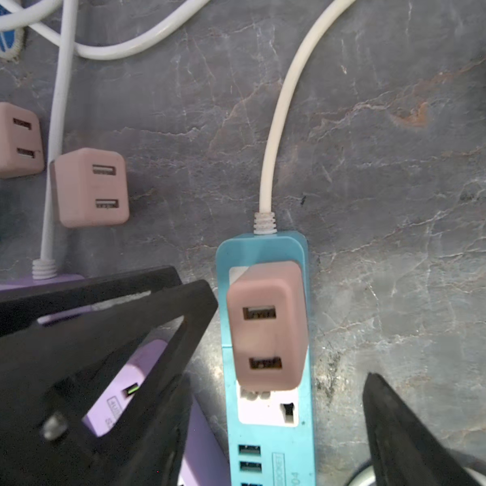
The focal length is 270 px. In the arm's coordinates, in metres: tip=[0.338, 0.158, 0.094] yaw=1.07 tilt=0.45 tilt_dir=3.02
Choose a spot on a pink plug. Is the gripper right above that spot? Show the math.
Pink plug: pixel (266, 324)
Going straight down, the gripper lands at: (276, 378)
Error right in the picture ≈ -0.003 m
Error up in the picture ≈ 0.019 m
Picture right, in the arm's axes = (cos(yaw), sin(yaw)) = (cos(1.07), sin(1.07)) = (0.480, 0.877)
Picture up, in the arm's axes = (-sin(yaw), cos(yaw)) = (-0.877, 0.480)
Move = error right · picture right + error up · picture up = -0.003 · (0.480, 0.877) + 0.019 · (-0.877, 0.480) = (-0.018, 0.006) m
Goal = tip + move = (0.338, 0.158) + (-0.018, 0.006) = (0.320, 0.164) m
Length of the move = √((-0.018)² + 0.006²) = 0.019 m
Lined up (within 0.02 m)? 0.019 < 0.02, so yes
